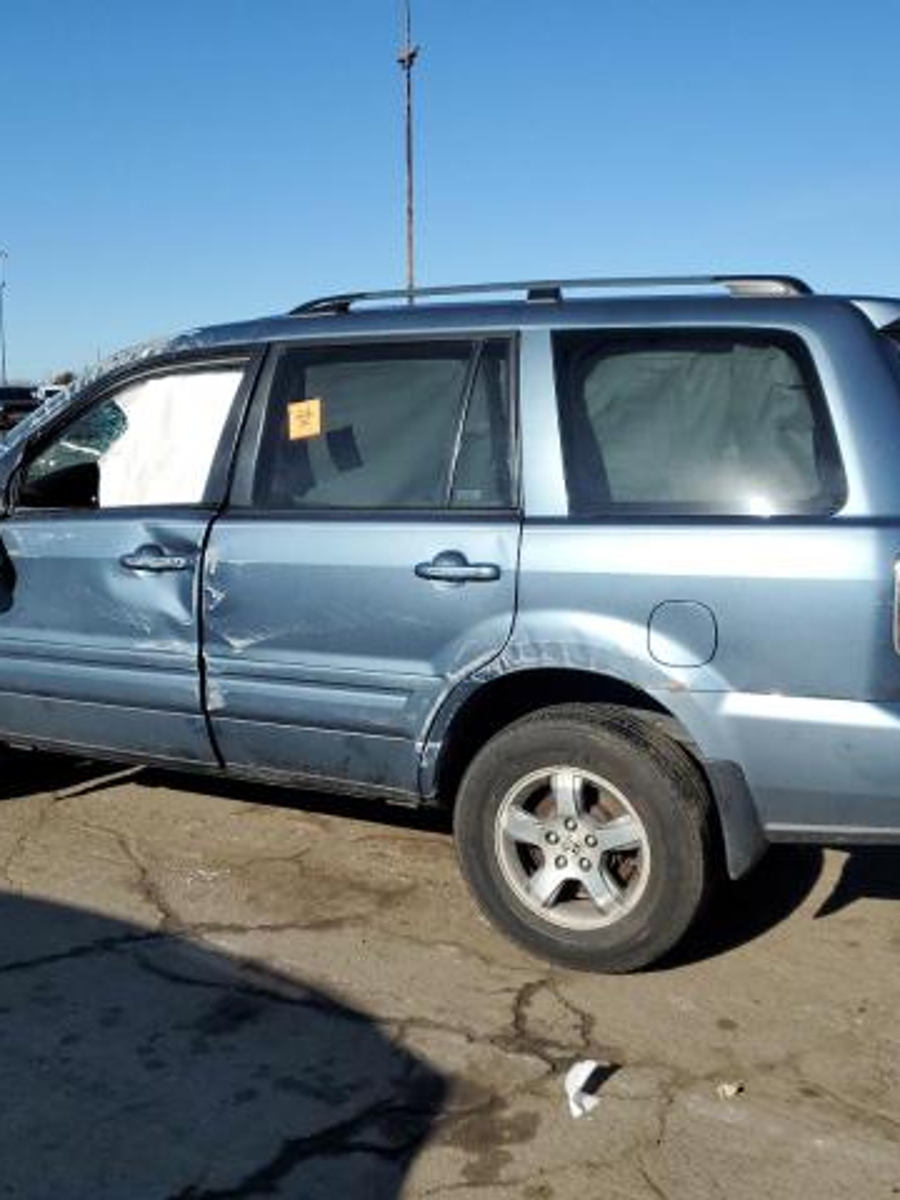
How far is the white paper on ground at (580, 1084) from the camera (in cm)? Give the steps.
Endpoints: (582, 1060), (580, 1118)
Actual size: about 13.9 cm
Size in pixels = sqrt((582 - 580)^2 + (1118 - 1060)^2) = 58 px
Focal length: about 1250 px
Depth = focal length * actual size / size in pixels = 1250 * 13.9 / 58 = 299.6 cm
